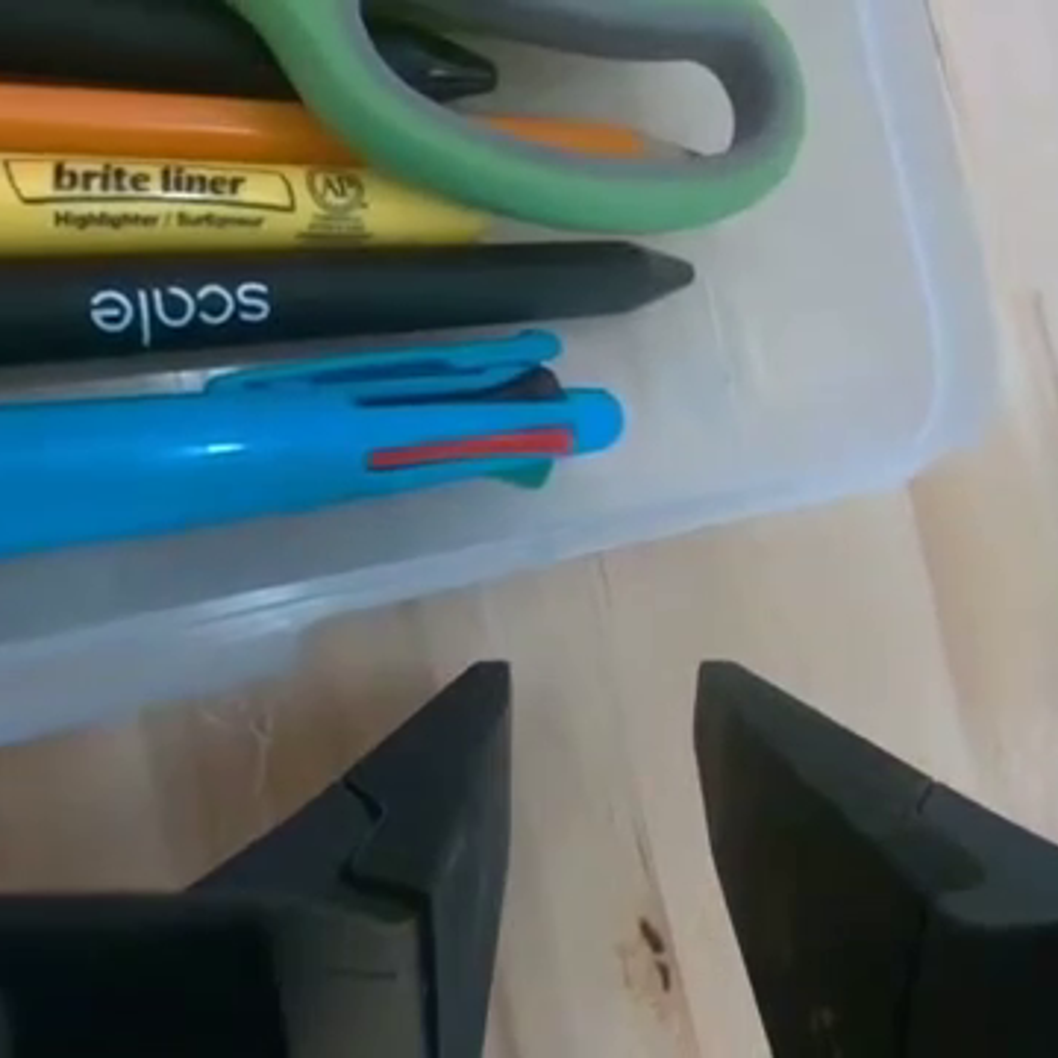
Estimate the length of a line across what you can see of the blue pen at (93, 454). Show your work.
Real size ≈ 1.3 cm
Edge pixels: (87, 400), (103, 540)
Apparent size = sqrt((103 - 87)^2 + (540 - 400)^2) = 141 px
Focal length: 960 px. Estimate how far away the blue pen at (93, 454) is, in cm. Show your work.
Distance from the camera = focal length * real size / apparent size = 960 * 1.3 / 141 = 8.9 cm
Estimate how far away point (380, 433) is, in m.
0.100
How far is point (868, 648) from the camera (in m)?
0.161
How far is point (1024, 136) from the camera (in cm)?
20.2
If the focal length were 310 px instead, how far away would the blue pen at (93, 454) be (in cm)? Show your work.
Distance from the camera = focal length * real size / apparent size = 310 * 1.3 / 141 = 2.9 cm
